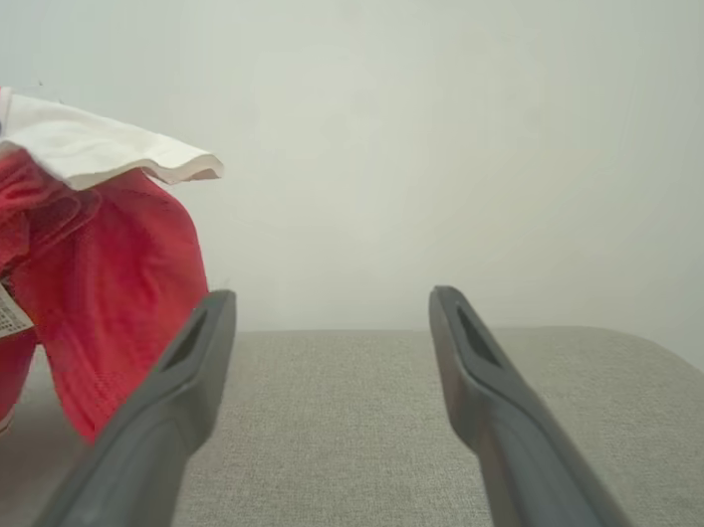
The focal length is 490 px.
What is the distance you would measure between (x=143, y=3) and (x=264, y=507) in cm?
52.7

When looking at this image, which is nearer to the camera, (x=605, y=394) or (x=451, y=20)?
(x=605, y=394)

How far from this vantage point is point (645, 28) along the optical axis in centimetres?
54.8

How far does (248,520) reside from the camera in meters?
0.26

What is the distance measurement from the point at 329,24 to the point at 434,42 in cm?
11.8

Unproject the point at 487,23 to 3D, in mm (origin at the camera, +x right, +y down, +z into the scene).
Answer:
(148, -264, 547)

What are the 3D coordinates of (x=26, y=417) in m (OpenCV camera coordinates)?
(-0.237, 0.111, 0.341)

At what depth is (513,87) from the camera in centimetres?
56.8

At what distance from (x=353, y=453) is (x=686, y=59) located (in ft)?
1.89

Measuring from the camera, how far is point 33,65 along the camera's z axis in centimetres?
55.1

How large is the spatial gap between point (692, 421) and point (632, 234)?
31.9 centimetres

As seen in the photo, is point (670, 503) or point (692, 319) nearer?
point (670, 503)

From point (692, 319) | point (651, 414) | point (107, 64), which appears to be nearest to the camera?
point (651, 414)

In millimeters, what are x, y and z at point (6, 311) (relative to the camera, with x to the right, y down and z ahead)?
(-163, 23, 225)

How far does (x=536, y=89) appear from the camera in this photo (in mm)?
569

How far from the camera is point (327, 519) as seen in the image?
10.37 inches

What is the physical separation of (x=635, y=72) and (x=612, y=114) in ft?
0.17

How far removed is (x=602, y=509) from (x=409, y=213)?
1.846 ft

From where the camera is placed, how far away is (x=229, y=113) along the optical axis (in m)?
0.57

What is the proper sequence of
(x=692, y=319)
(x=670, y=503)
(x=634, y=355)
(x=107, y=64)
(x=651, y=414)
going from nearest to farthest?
(x=670, y=503) < (x=651, y=414) < (x=634, y=355) < (x=107, y=64) < (x=692, y=319)

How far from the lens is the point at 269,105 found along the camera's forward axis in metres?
0.57

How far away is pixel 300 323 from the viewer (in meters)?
0.66

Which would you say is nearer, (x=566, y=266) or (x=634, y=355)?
(x=634, y=355)
